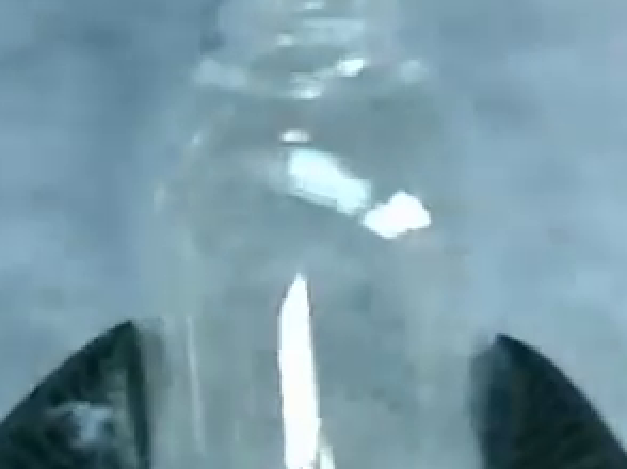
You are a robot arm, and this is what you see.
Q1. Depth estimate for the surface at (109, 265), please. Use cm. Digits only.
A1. 13.0

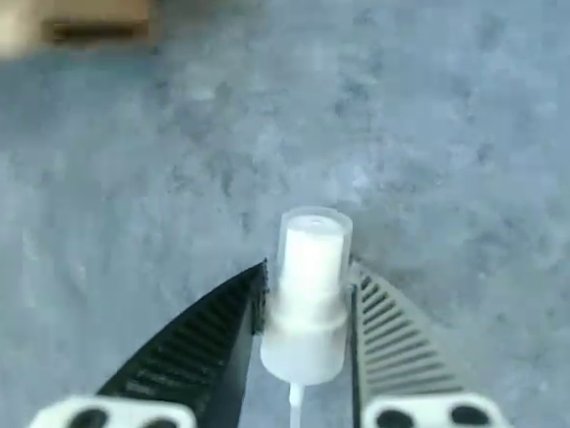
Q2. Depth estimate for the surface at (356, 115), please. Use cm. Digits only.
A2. 10.6

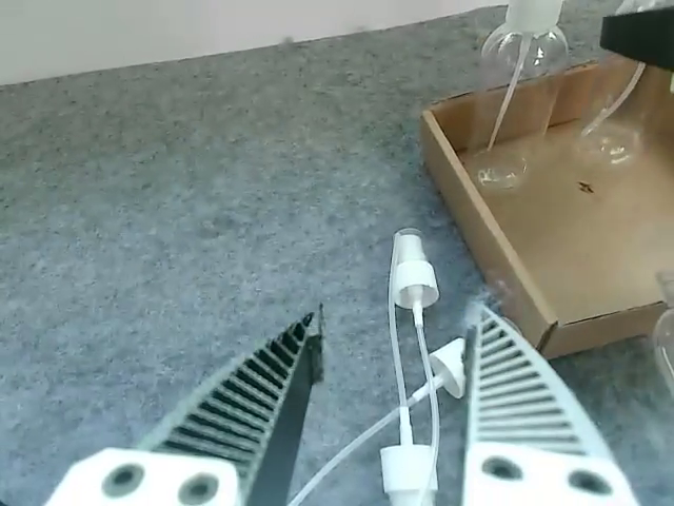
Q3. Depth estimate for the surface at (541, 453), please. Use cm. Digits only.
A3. 7.7

